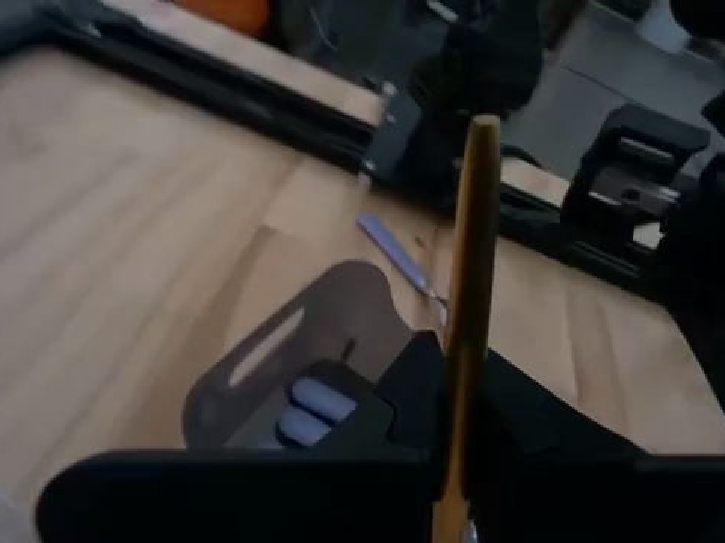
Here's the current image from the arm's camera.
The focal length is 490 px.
[request] How far does the spot at column 334, row 323 lie from the point of view of this shot? In inches, please.
[reply] 11.6 in
[request] In this picture, how far from the camera is the spot at column 175, row 237? In inches, please.
[reply] 13.8 in
[request] What depth does the camera see the spot at column 88, row 294 at? In inches, please.
[reply] 11.8 in
[request] i need the depth for the spot at column 385, row 24
In inches, please.
[reply] 98.3 in
[request] What's the camera's distance to the spot at column 43, row 47? In inches, please.
[reply] 17.8 in
[request] Looking at this photo, is the spot at column 464, row 73 farther from the camera than the spot at column 644, row 133?
[reply] Yes
[request] What's the distance between the spot at column 334, row 323 and the spot at column 464, row 73? In inches, please.
[reply] 9.1 in
[request] If you stretched a string from the spot at column 88, row 294 straight to the spot at column 644, row 133, how long would it be? In inches, please.
[reply] 11.7 in
